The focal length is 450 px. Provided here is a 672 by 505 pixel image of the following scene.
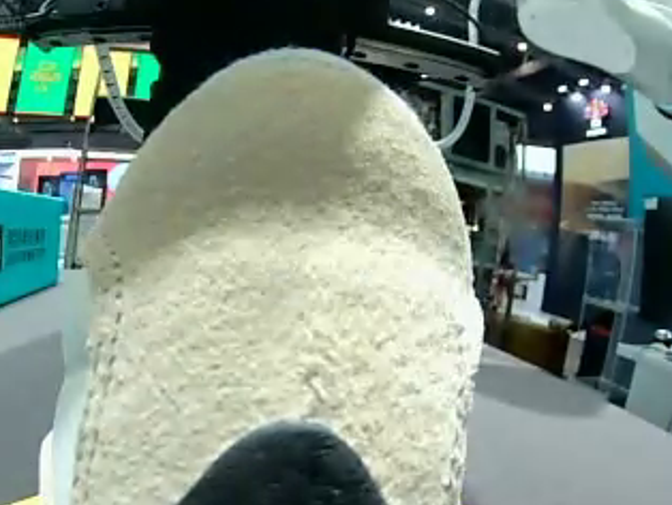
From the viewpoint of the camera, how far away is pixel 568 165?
4.297 m

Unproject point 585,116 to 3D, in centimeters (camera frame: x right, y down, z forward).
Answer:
(266.0, -152.7, 413.6)

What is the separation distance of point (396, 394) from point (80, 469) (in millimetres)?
46

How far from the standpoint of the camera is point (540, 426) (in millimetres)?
278

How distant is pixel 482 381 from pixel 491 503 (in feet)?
0.742

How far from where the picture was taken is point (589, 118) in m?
4.076

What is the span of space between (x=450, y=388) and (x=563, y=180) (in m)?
4.976

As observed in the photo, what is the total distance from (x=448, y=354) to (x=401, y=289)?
0.012 m

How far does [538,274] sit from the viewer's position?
14.097ft

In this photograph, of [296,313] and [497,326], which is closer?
[296,313]

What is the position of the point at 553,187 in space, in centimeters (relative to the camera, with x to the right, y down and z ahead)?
(230.0, -76.4, 438.3)

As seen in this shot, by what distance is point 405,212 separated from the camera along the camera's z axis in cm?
7.6

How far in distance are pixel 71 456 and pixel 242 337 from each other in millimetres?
30

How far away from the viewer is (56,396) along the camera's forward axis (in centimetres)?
21.2

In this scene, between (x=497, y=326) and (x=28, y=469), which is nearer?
(x=28, y=469)

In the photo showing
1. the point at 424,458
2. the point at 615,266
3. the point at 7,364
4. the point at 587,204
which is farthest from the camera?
the point at 587,204

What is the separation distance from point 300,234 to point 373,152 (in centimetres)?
2.1

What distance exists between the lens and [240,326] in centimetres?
6.1

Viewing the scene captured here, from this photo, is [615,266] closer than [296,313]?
No

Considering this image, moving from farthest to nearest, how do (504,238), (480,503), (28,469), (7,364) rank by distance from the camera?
(504,238)
(7,364)
(480,503)
(28,469)

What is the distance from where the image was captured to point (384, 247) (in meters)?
0.071

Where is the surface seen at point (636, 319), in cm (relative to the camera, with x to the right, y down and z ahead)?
(139.4, 22.4, 173.2)

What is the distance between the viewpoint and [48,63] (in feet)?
16.742
